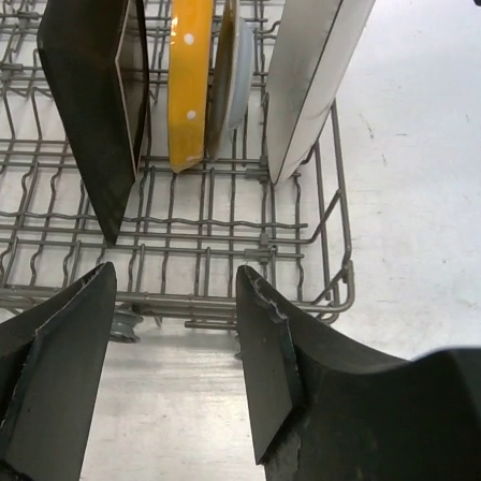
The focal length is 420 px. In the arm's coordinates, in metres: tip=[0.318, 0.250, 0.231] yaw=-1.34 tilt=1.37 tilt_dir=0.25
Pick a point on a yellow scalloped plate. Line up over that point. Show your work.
Yellow scalloped plate: at (198, 14)
Spot straight below the gripper: (202, 373)
Offset right in the image ≈ 0.006 m
Offset up in the image ≈ 0.190 m
Image right, in the arm's axes = (cos(yaw), sin(yaw)) = (cos(-1.34), sin(-1.34)) = (0.229, -0.973)
Image up, in the arm's axes = (-sin(yaw), cos(yaw)) = (0.973, 0.229)
Move = offset right × image right + offset up × image up = 0.006 × (0.229, -0.973) + 0.190 × (0.973, 0.229) = (0.186, 0.038) m
New position = tip + move = (0.318, 0.250) + (0.186, 0.038) = (0.504, 0.288) m
Length of the move = √(0.186² + 0.038²) = 0.190 m
Lined up before moving (within 0.02 m)? 0.190 ≥ 0.02, so no
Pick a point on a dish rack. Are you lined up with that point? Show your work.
Dish rack: at (2, 233)
Spot straight below the gripper: (202, 373)
Offset right in the image ≈ -0.187 m
Offset up in the image ≈ 0.123 m
Image right, in the arm's axes = (cos(yaw), sin(yaw)) = (cos(-1.34), sin(-1.34)) = (0.229, -0.973)
Image up, in the arm's axes = (-sin(yaw), cos(yaw)) = (0.973, 0.229)
Move = offset right × image right + offset up × image up = -0.187 × (0.229, -0.973) + 0.123 × (0.973, 0.229) = (0.077, 0.210) m
New position = tip + move = (0.318, 0.250) + (0.077, 0.210) = (0.395, 0.460) m
Length of the move = √(0.077² + 0.210²) = 0.224 m
Lined up (within 0.02 m)? 0.224 ≥ 0.02, so no
